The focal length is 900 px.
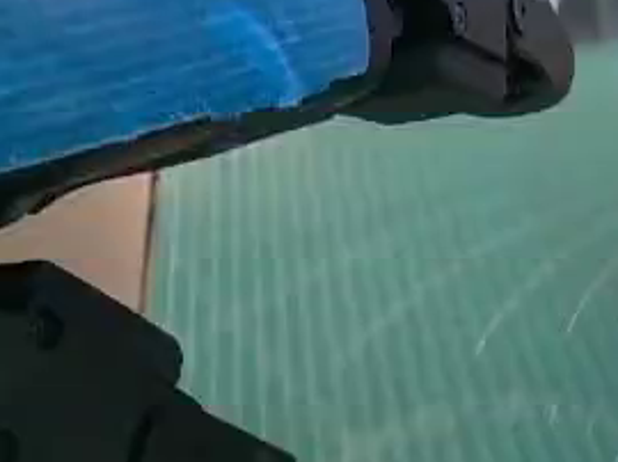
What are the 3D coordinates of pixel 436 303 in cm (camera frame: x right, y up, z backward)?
(5.2, -3.0, -36.2)

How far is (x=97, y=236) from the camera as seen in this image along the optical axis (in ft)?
1.377

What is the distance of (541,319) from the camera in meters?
0.348

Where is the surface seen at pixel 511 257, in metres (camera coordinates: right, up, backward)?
(0.087, -0.011, -0.380)

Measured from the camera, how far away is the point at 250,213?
421 mm

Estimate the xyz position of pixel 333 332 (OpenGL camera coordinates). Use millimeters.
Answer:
(10, -41, -355)

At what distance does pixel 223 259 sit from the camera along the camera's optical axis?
15.66 inches

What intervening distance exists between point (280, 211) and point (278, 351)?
0.090m

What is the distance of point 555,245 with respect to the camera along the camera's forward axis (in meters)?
0.383

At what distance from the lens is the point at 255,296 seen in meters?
0.377

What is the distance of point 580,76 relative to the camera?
0.489m

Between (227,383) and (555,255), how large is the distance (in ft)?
0.490

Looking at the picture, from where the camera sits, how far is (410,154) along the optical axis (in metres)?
0.447

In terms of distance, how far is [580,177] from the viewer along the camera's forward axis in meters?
0.419
